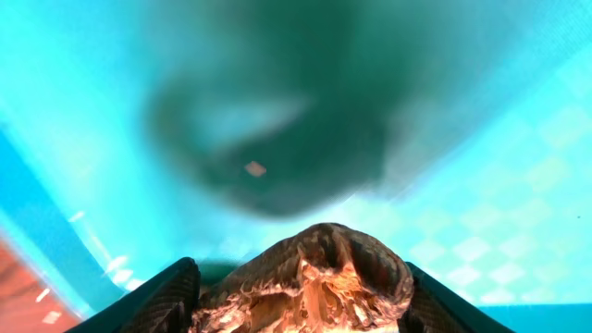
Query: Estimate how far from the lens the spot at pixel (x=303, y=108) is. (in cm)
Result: Roughly 9.3 centimetres from the viewpoint.
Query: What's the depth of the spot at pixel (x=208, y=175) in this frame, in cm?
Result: Approximately 11.0 centimetres.
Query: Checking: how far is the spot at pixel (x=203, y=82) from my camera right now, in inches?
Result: The spot at pixel (x=203, y=82) sits about 3.6 inches away.
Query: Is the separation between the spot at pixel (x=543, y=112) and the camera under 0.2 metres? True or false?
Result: true
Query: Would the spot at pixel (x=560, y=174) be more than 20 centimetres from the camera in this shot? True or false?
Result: false
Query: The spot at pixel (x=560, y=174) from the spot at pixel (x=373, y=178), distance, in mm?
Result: They're about 62 millimetres apart.
